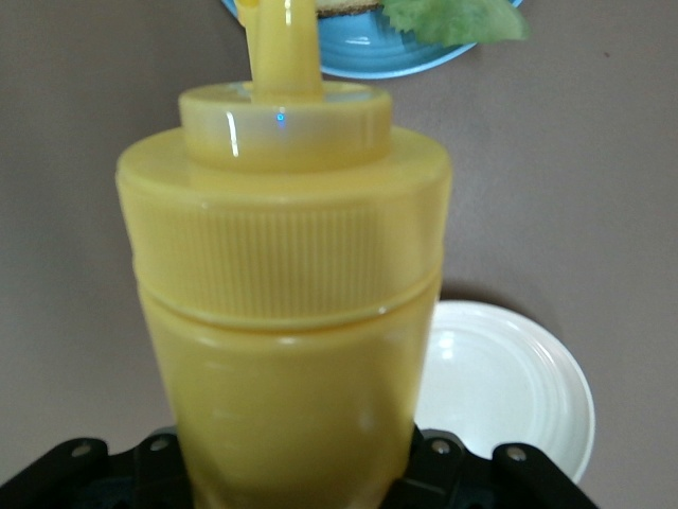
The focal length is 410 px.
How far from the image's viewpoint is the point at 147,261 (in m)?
0.082

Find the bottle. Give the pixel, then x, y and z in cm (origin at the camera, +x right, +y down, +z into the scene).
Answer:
[285, 318], at (-1.0, 1.2, 7.6)

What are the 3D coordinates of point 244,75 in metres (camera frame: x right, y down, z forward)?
(-0.060, -0.111, 0.252)

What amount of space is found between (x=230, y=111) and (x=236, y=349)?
4.4 centimetres

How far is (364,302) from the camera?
8.5 cm

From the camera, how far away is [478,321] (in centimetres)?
27.2

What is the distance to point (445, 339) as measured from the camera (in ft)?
0.930

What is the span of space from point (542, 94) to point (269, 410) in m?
0.253

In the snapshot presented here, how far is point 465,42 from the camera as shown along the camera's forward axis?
20.2 cm

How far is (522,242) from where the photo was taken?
0.272 meters

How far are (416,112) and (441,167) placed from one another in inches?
4.76

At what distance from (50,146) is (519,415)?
1.227 feet

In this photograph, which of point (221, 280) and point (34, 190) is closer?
point (221, 280)

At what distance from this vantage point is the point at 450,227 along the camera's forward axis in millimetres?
271

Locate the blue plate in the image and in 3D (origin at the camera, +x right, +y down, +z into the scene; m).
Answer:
(372,58), at (0.017, -0.111, 0.231)

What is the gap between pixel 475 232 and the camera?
0.890 feet

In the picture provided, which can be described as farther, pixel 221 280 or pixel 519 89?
pixel 519 89

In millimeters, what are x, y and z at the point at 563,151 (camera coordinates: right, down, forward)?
(140, -67, 258)
